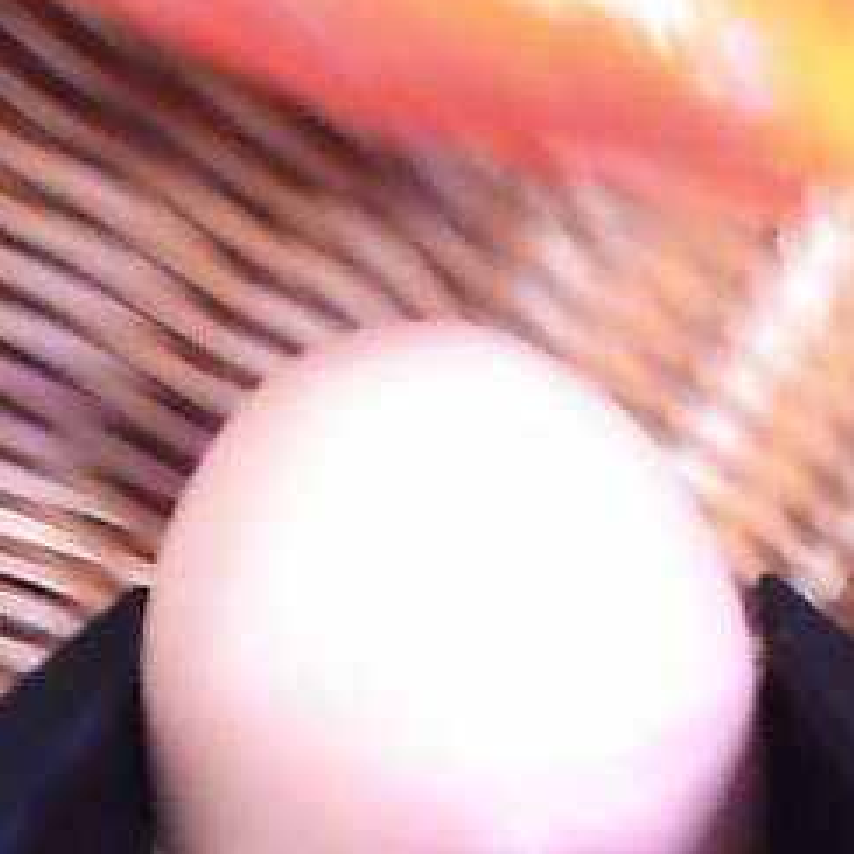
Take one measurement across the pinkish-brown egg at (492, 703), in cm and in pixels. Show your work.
Real span ≈ 3.3 cm
Endpoints: (148, 703), (750, 703)
Span in pixels = 750 - 148 = 602 px
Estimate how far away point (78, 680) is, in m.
0.089
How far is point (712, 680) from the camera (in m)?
0.086
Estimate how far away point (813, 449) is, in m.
0.170
